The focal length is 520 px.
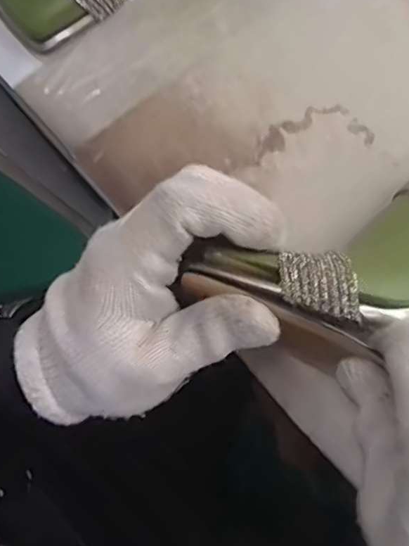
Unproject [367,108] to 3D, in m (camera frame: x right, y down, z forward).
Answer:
(0.106, -0.107, 0.320)

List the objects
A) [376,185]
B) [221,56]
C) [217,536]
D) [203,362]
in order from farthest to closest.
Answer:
[217,536] > [221,56] > [376,185] > [203,362]

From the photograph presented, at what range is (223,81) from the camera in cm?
33.7

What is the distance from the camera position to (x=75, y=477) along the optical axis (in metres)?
0.520

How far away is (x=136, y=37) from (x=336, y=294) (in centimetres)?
23.5

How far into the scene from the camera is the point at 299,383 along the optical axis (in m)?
0.306

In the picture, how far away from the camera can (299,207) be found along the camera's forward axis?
0.313 meters

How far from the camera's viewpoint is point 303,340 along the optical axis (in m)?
0.307

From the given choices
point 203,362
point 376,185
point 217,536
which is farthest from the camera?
point 217,536

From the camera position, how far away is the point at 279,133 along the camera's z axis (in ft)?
1.064

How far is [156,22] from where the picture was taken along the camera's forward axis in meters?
0.348

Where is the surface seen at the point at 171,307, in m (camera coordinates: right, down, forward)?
(-0.015, 0.016, 0.252)

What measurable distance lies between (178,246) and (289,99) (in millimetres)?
154

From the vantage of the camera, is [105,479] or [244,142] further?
[105,479]

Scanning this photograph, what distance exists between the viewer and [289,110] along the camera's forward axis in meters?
0.325

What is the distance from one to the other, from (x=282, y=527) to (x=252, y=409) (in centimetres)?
10.7

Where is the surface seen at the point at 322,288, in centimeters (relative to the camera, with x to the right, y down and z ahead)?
(5.2, 0.7, 22.3)

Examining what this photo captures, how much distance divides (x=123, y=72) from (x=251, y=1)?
0.331 ft

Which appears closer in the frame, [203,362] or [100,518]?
[203,362]

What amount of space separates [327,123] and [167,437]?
353 millimetres

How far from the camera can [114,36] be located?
13.79 inches

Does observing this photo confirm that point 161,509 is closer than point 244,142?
No
